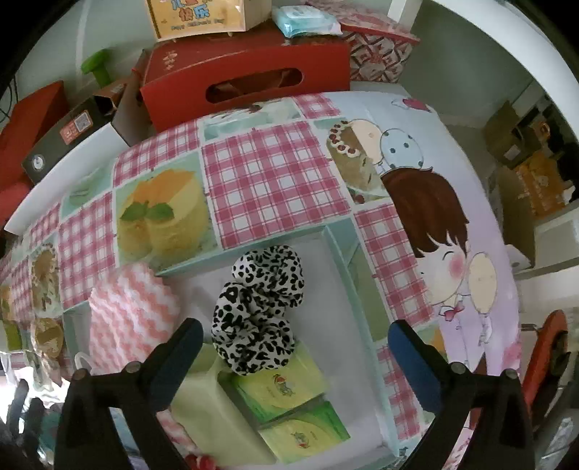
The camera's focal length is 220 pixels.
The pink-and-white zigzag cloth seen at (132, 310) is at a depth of 14.0 cm.
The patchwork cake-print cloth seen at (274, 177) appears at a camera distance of 20.4 cm.
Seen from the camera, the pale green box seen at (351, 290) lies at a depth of 15.8 cm.
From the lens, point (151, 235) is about 18.6 cm away.
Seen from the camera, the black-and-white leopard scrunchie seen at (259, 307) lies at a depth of 14.6 cm.
